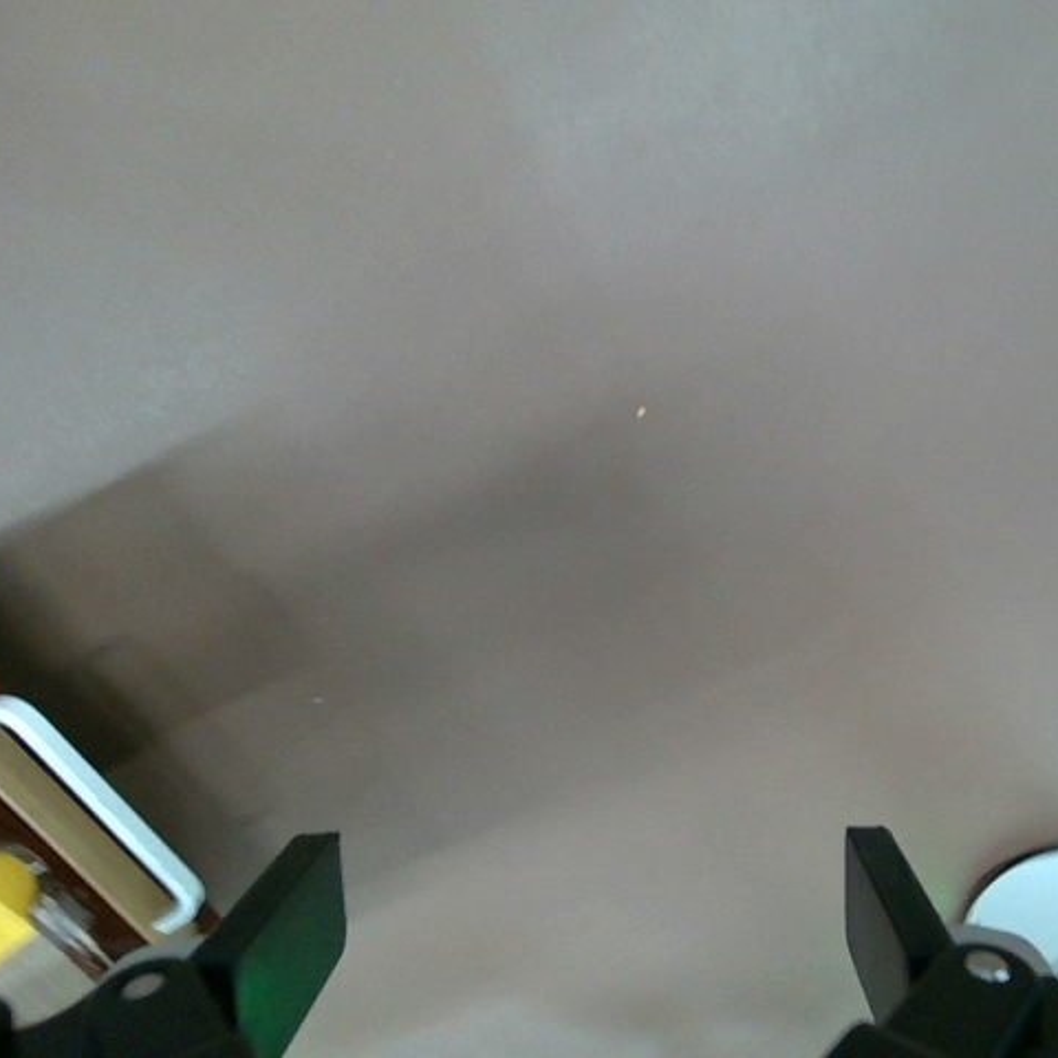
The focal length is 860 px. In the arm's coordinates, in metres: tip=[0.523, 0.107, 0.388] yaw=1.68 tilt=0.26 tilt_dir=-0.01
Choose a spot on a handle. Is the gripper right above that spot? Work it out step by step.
Handle: at (87, 803)
Going straight down, the gripper lands at: (646, 398)
Gap right in the image ~ -0.308 m
Gap up in the image ~ -0.190 m
Image right, in the arm's axes = (cos(yaw), sin(yaw)) = (cos(1.68), sin(1.68)) = (-0.109, 0.994)
Image up, in the arm's axes = (-sin(yaw), cos(yaw)) = (-0.994, -0.109)
Move = gap right * image right + gap up * image up = -0.308 * (-0.109, 0.994) + (-0.190) * (-0.994, -0.109) = (0.222, -0.285) m
Target = tip + move = (0.523, 0.107) + (0.222, -0.285) = (0.745, -0.178) m
Length of the move = sqrt(0.222**2 + (-0.285)**2) = 0.361 m
Lined up (within 0.02 m)? 0.361 >= 0.02, so no
